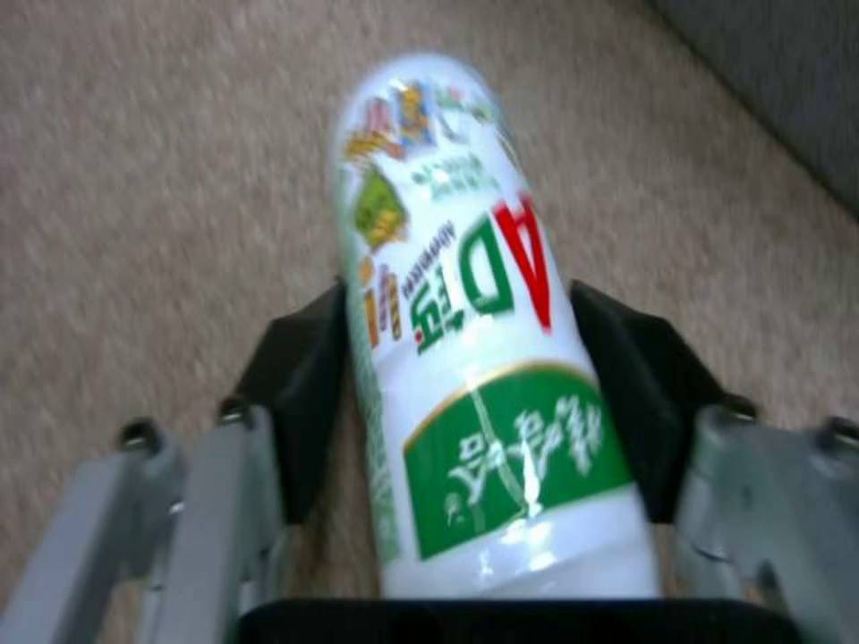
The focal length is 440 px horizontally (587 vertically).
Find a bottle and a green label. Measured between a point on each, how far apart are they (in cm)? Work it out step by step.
Bottle: at (506, 495), depth ~ 7.5 cm
Green label: at (523, 445), depth ~ 7.8 cm
Offset across the image ~ 0.7 cm
Depth offset = 7.8 - 7.5 = 0.3 cm
Straight-line distance = sqrt(offset across the image**2 + depth offset**2) = sqrt(0.7**2 + 0.3**2) = 0.8 cm
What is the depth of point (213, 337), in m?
0.127
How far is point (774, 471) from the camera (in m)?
0.064
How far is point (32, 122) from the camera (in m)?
0.149
